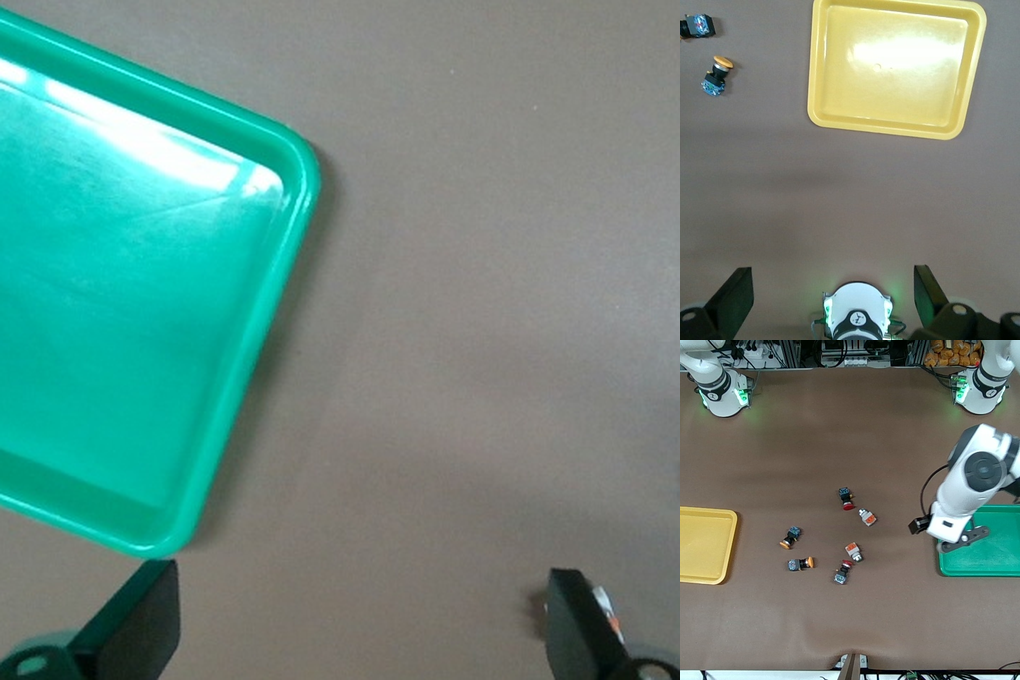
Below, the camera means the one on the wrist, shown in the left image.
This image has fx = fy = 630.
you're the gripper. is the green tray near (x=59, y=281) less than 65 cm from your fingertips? yep
